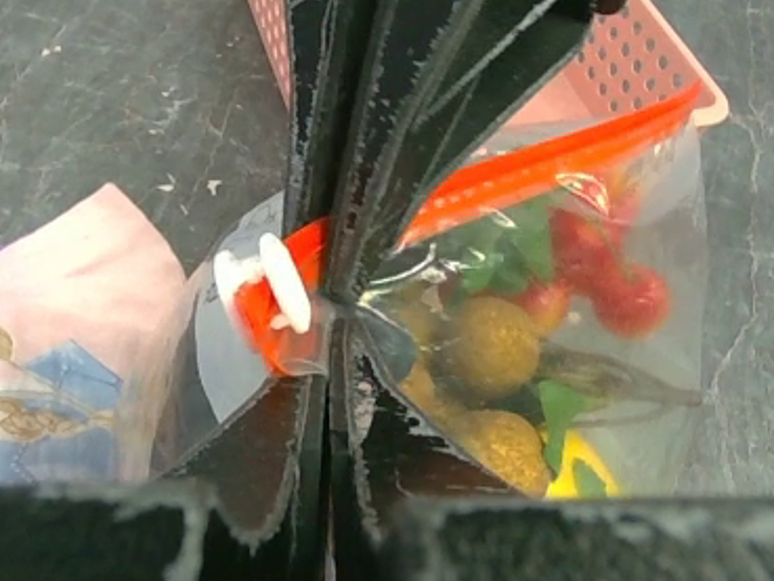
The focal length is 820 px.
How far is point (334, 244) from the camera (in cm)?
15.0
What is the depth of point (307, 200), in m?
0.151
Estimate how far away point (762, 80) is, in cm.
57.6
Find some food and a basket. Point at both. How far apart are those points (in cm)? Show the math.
Food: pixel (493, 334), depth ≈ 21.3 cm
Basket: pixel (634, 61), depth ≈ 48.2 cm
Offset in the image plane ≈ 18.3 cm
Depth offset = 48.2 - 21.3 = 26.9 cm
Total distance = √(offset in the image plane² + depth offset²) = √(18.3² + 26.9²) = 32.5 cm
